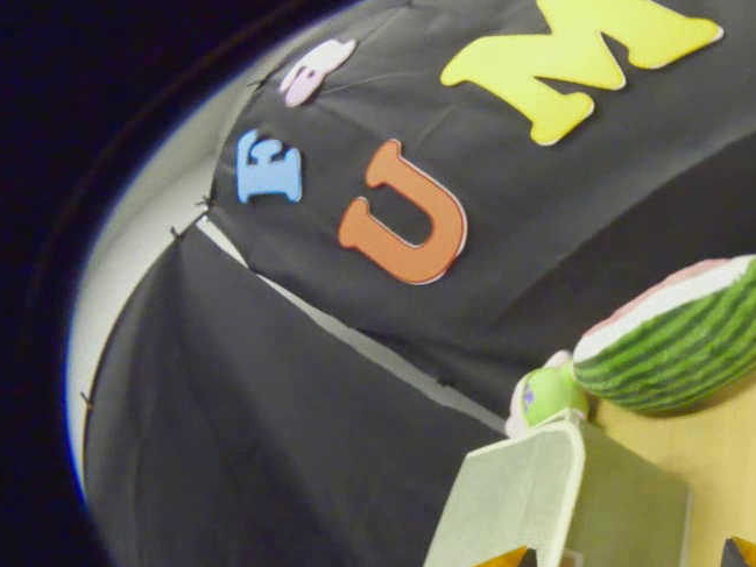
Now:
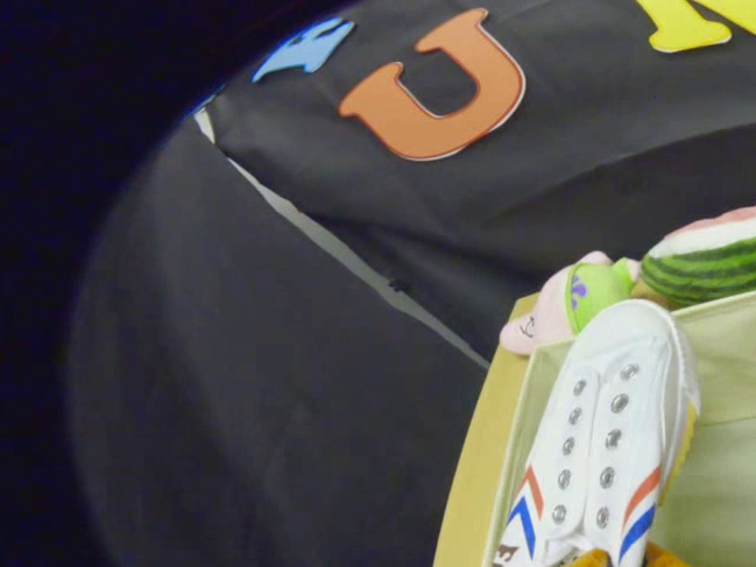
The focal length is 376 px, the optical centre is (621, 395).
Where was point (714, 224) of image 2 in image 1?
[603, 326]
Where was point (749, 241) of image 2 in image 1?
[610, 347]
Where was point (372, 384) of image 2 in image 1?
[432, 464]
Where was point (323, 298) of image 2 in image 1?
[379, 398]
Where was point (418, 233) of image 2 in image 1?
[441, 341]
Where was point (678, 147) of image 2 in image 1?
[599, 240]
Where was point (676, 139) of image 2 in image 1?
[594, 233]
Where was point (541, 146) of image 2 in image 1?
[498, 263]
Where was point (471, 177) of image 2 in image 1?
[460, 295]
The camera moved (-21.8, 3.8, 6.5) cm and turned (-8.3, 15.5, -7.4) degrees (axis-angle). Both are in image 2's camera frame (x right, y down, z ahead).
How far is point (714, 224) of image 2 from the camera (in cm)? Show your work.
In image 1: (603, 326)
Lens distortion: too large to triangulate
Depth ≈ 32.8 cm
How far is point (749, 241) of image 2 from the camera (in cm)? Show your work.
In image 1: (610, 347)
Lens distortion: too large to triangulate
Depth ≈ 29.9 cm
